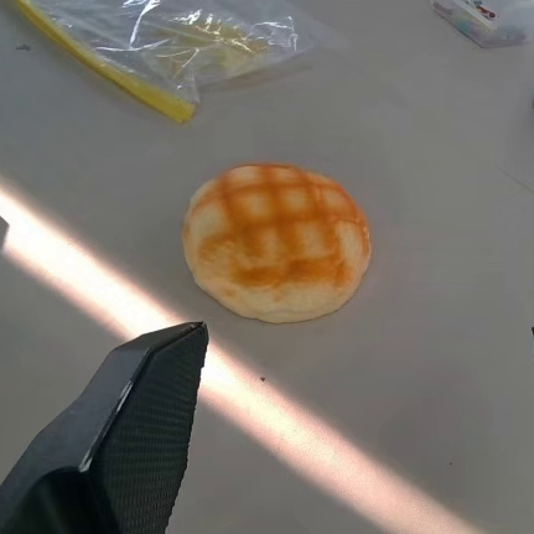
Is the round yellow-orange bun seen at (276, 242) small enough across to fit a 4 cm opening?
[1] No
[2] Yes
[1]
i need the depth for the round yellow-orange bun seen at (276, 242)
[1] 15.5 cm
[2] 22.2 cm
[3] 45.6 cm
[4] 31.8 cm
[2]
